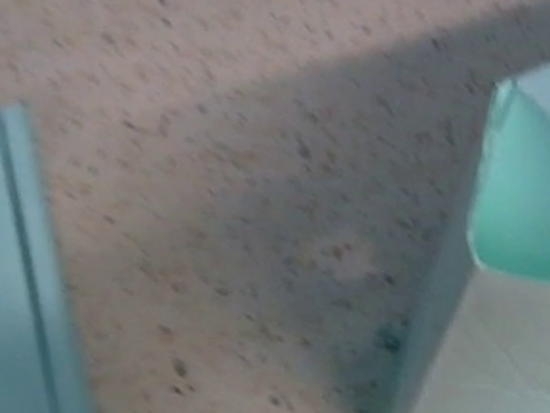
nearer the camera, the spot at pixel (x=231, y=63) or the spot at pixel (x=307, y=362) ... The spot at pixel (x=307, y=362).
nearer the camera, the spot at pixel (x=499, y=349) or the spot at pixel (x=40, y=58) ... The spot at pixel (x=499, y=349).
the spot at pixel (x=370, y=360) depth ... 228 mm.
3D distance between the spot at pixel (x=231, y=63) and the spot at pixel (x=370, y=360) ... 119 mm.
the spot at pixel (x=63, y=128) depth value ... 256 mm.
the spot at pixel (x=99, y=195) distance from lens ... 246 mm.
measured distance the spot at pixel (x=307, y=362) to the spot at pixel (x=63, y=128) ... 113 mm.
